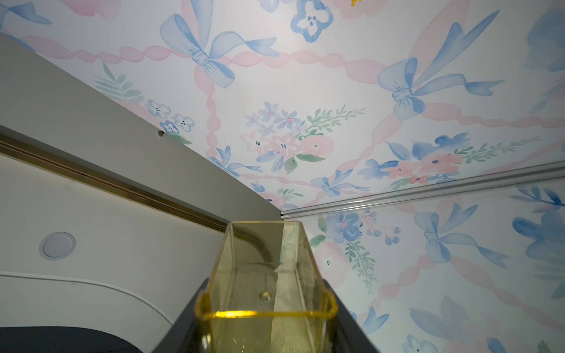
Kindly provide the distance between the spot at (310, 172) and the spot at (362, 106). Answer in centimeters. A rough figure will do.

28 cm

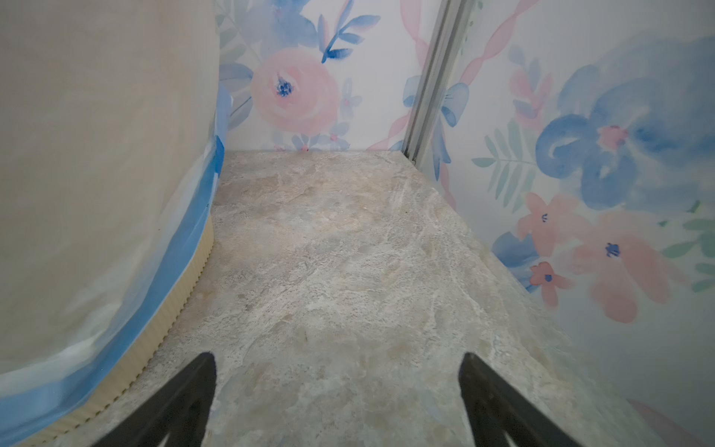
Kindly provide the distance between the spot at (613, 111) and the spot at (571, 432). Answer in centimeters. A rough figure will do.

25 cm

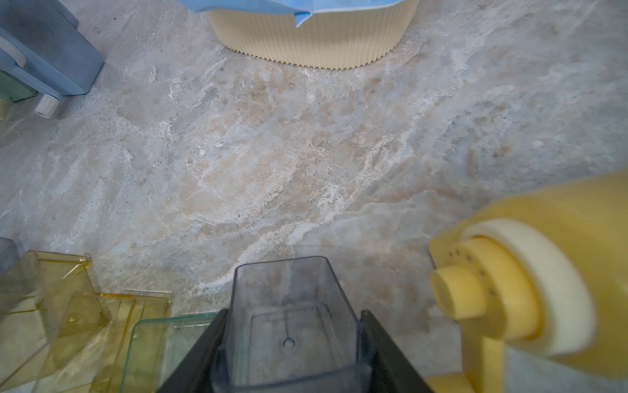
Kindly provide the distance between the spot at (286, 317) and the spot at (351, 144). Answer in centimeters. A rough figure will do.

12 cm

